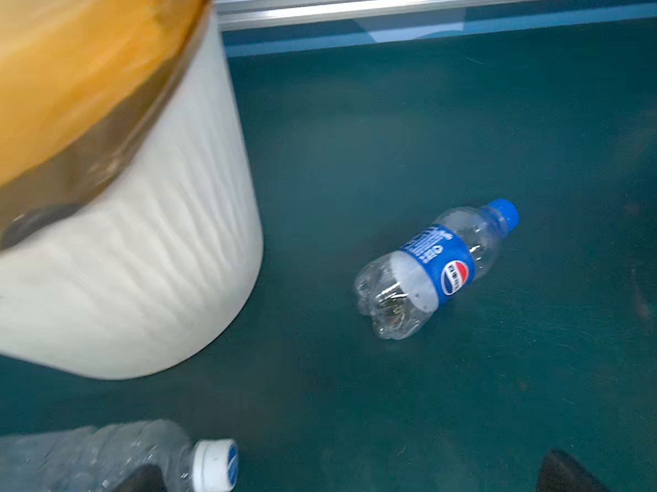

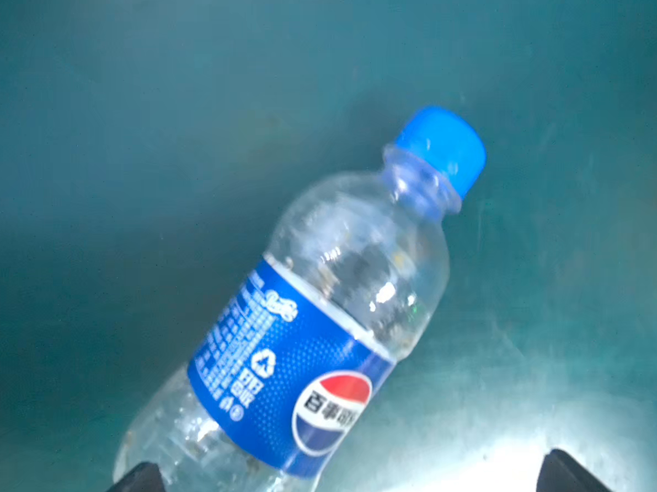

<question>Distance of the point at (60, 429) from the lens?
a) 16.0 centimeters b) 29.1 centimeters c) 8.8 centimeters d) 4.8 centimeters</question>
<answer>a</answer>
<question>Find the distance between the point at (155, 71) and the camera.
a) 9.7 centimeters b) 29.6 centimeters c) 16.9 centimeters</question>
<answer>c</answer>
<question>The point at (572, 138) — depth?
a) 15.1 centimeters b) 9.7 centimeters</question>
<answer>a</answer>
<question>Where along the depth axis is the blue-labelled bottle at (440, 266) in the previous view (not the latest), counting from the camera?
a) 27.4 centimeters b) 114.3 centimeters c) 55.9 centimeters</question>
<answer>a</answer>
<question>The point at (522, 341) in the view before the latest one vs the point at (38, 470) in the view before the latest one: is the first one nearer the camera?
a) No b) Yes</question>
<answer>a</answer>
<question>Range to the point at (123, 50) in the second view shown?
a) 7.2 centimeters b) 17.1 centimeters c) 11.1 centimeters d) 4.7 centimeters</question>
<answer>b</answer>
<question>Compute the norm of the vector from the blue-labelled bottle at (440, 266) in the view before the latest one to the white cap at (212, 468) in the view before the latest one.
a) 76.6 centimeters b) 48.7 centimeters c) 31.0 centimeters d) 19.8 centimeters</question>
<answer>d</answer>
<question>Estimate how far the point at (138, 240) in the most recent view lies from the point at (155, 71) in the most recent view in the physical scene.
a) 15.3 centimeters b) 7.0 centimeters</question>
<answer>b</answer>
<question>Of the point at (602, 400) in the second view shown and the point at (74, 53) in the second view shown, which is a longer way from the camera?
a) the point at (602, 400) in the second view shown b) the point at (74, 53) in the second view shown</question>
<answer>b</answer>
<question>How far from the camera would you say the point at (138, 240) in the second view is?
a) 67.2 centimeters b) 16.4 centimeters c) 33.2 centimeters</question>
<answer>b</answer>
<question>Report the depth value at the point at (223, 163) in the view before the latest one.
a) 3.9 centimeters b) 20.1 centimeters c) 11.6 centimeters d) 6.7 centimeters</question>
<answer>b</answer>
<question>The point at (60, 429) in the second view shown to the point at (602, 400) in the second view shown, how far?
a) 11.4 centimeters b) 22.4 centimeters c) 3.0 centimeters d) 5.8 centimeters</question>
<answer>b</answer>
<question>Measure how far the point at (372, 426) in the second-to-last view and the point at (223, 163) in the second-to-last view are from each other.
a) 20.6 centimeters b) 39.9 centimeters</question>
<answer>a</answer>
